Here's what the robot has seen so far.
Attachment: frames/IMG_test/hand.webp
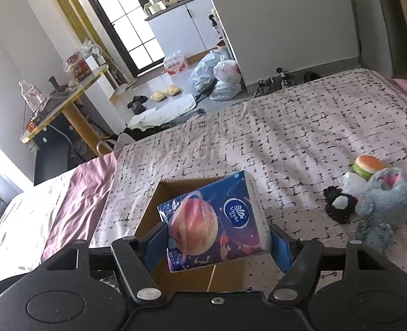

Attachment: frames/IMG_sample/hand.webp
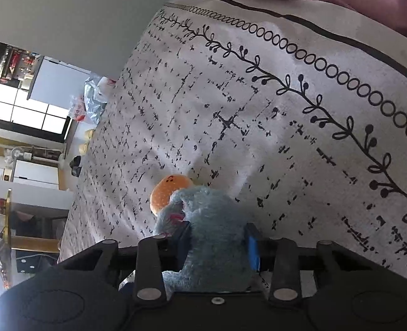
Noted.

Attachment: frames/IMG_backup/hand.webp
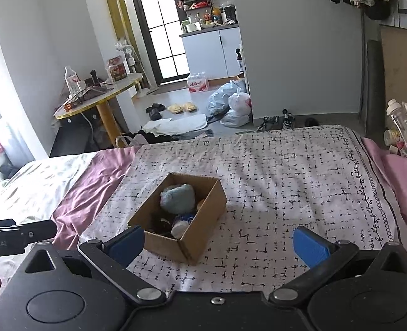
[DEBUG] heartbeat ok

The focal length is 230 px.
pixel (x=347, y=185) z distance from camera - 52 cm
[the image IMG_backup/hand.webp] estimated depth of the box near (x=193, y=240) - 44 cm
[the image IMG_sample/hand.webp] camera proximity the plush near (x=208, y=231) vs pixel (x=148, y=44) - the plush near (x=208, y=231)
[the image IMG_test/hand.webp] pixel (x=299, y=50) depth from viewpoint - 129 cm
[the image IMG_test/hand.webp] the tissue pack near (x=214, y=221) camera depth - 12 cm
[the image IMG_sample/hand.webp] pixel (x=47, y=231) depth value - 134 cm
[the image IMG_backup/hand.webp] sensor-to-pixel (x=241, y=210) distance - 56 cm
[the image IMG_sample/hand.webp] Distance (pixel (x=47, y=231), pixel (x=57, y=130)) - 189 cm
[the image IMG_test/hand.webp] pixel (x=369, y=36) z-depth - 100 cm
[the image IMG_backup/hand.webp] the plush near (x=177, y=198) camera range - 54 cm
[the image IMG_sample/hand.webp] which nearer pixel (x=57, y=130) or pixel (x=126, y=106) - pixel (x=126, y=106)
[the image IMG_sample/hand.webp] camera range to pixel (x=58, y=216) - 152 cm
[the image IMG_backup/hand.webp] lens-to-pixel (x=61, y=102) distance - 158 cm
